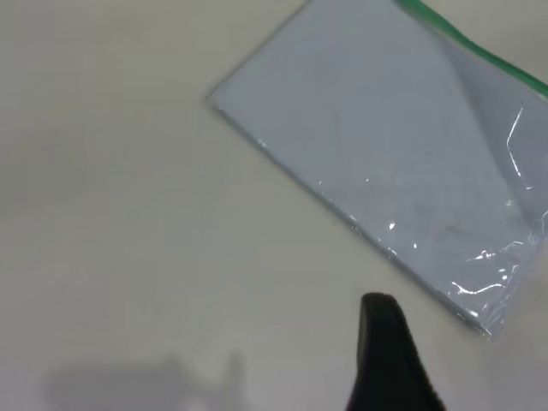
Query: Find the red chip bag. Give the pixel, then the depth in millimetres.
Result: red chip bag not visible
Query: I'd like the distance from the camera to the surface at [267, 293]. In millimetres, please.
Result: 417 millimetres
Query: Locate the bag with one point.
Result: [385, 145]
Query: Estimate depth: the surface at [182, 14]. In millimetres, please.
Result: 475 millimetres
